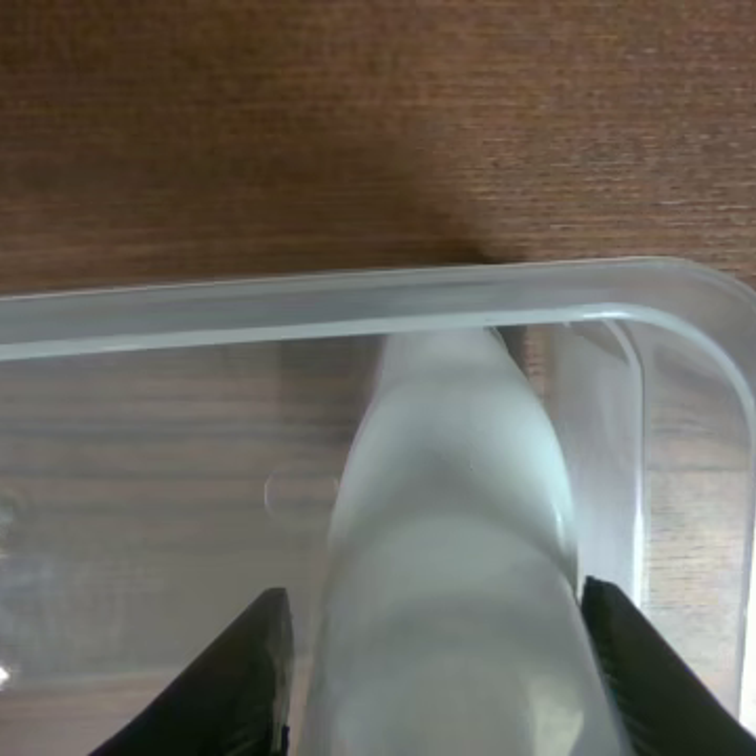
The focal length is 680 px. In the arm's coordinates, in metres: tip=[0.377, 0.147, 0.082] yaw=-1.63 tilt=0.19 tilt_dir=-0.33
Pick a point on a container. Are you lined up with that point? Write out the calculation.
Container: at (45, 463)
Spot straight below the gripper: (394, 422)
Error right in the image ≈ -0.095 m
Error up in the image ≈ -0.011 m
Image right, in the arm's axes = (cos(yaw), sin(yaw)) = (cos(-1.63), sin(-1.63)) = (-0.059, -0.998)
Image up, in the arm's axes = (-sin(yaw), cos(yaw)) = (0.998, -0.059)
Move = error right * image right + error up * image up = -0.095 * (-0.059, -0.998) + (-0.011) * (0.998, -0.059) = (-0.005, 0.095) m
Goal = tip + move = (0.377, 0.147) + (-0.005, 0.095) = (0.372, 0.242) m
Distance to move = sqrt((-0.005)^2 + 0.095^2) = 0.095 m
Lined up (within 0.02 m)? 0.095 >= 0.02, so no
